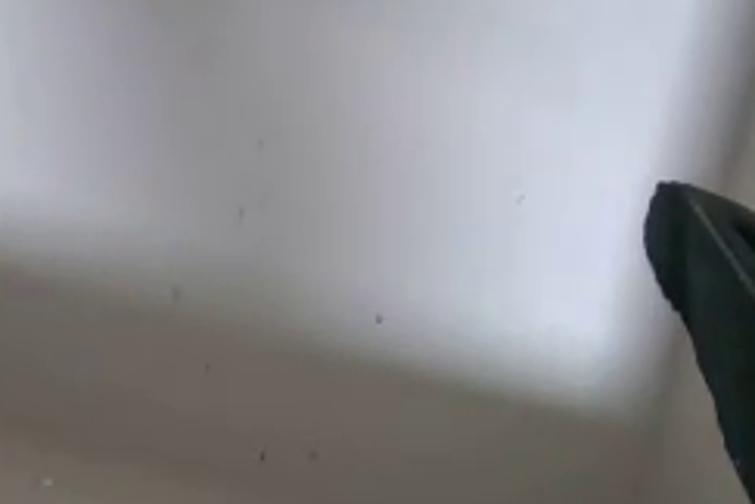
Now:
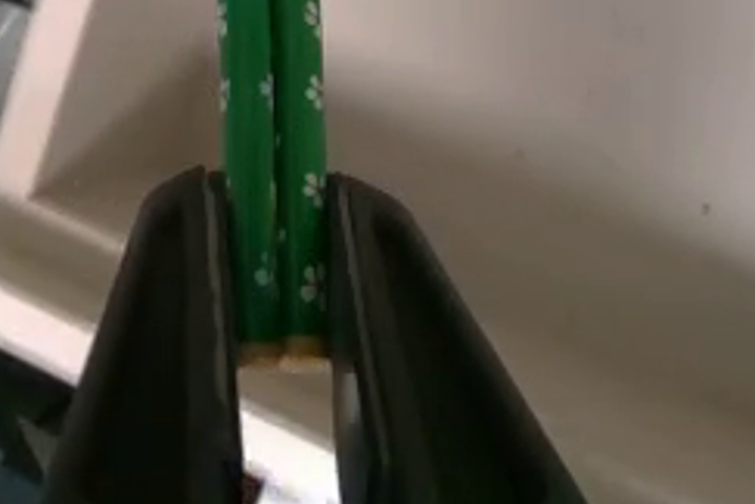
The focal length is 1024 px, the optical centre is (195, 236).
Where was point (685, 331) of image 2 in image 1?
[378, 450]
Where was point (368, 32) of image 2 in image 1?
out of view
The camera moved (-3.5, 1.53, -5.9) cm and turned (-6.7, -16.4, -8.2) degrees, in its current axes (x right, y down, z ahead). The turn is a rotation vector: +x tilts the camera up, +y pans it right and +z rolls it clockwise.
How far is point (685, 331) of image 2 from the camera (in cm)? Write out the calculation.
Same point in image 1: (378, 450)
Lens distortion: small
Without the rotation = (378, 450) rotated by (6.7, 16.4, 8.2) degrees = (670, 389)
Shift in y = 389 - 331 = 58 px
Pixels from centre = 389 - 236 = 153 px
Depth = (focal length * move down - pixels from centre * move ahead) / shift = (1024 * 1.53 - 153 * (-5.9)) / 58 = (1566.72 - (-902.7)) / 58 = 2469.42 / 58 = 42.6 cm
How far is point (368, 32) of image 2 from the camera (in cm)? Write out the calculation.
Same point in image 1: out of view, so can't triangulate
Estimated depth ≈ 44.5 cm
